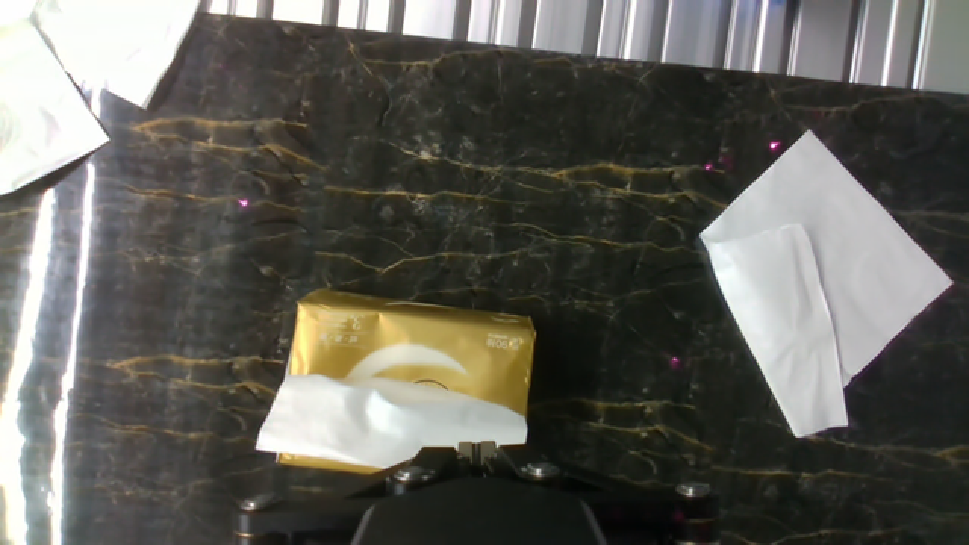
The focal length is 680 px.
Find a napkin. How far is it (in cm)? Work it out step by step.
Location: (806, 199)
Edges: (729, 205), (873, 357)
Apparent span = √((873 − 729)² + (357 − 205)²) = 209 px
Physical span ≈ 13.0 cm
Depth = focal length × physical span / apparent span = 680 × 13.0 / 209 = 42.3 cm
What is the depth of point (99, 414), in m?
0.429
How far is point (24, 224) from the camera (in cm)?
42.2
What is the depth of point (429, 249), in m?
0.424
